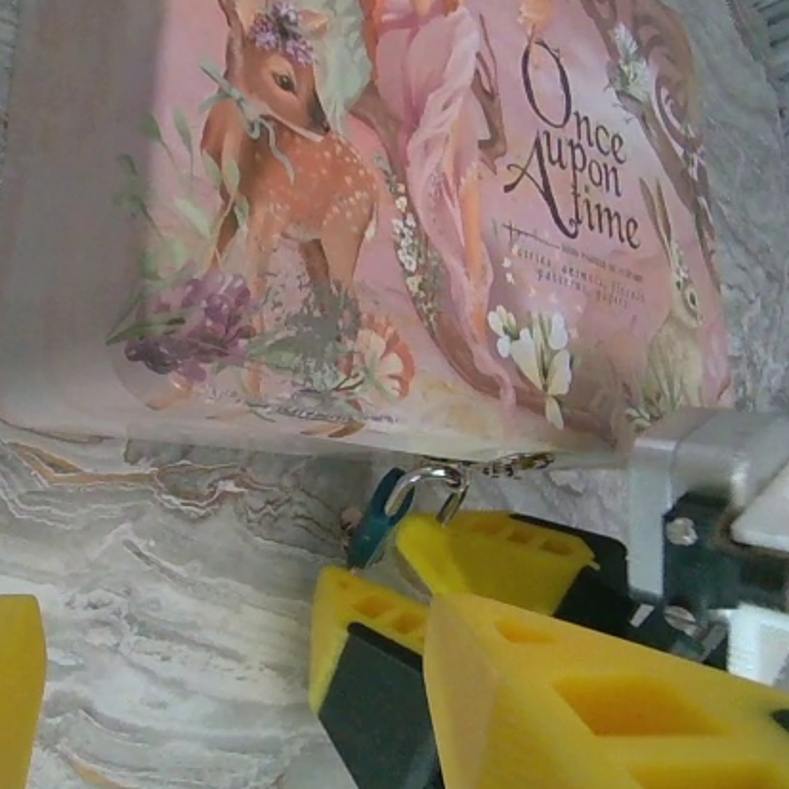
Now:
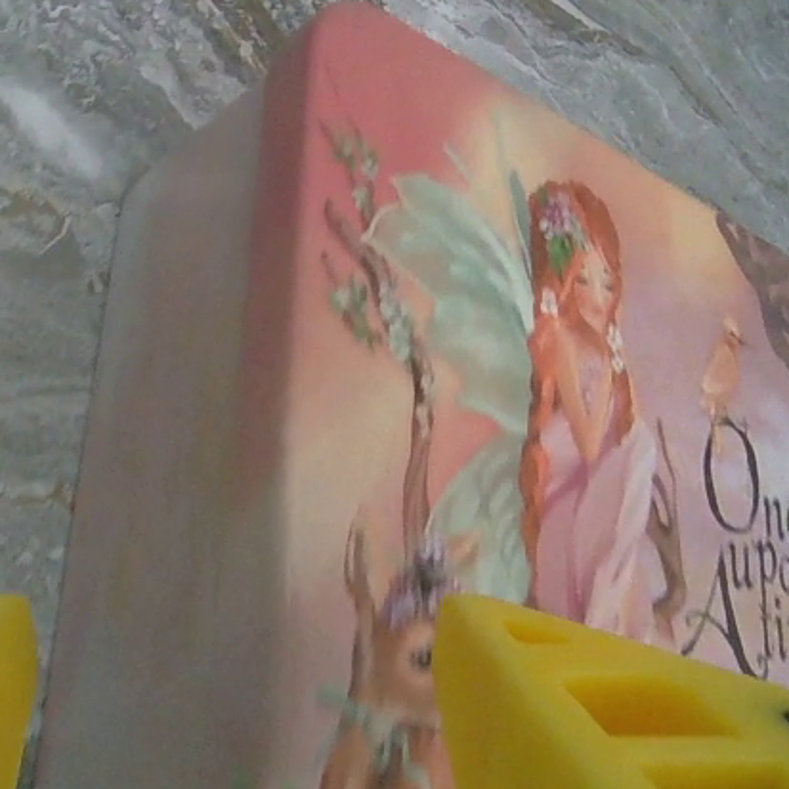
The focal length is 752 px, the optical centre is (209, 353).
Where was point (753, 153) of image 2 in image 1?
hidden
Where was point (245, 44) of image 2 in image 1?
out of view
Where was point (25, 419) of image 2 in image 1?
out of view
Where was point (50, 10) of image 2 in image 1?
out of view
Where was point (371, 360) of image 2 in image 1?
out of view
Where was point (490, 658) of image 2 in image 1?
on the gripper
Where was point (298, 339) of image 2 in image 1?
out of view
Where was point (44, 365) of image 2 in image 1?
out of view
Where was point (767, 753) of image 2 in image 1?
on the gripper
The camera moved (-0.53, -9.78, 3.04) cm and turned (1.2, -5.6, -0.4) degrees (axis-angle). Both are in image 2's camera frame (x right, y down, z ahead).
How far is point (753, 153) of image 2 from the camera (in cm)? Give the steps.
Match in image 1: hidden, so can't triangulate
Depth by eye ≈ 41.8 cm
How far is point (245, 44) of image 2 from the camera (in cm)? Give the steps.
Match in image 1: out of view, so can't triangulate
Depth by eye ≈ 23.1 cm
